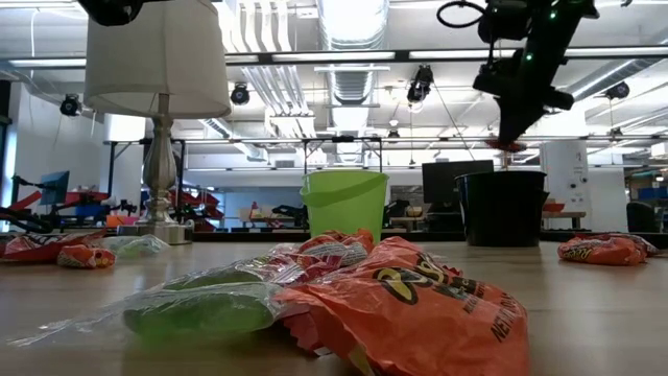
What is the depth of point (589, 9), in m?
0.461
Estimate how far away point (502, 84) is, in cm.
47.4
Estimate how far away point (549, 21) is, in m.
0.484
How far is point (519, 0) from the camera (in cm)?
51.7
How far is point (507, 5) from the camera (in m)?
0.521
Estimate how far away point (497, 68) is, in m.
0.553
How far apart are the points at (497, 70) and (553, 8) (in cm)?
10.6
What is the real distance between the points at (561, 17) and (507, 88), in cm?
12.4
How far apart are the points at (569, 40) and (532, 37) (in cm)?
4.8
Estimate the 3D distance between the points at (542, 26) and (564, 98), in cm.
12.2
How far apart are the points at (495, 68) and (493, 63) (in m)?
0.010
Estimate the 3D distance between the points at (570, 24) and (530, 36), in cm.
4.9
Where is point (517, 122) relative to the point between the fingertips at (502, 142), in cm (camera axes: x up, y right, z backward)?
2.6, 0.5, 3.7
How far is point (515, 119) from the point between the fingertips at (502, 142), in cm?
5.1
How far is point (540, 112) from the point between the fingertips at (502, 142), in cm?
7.0
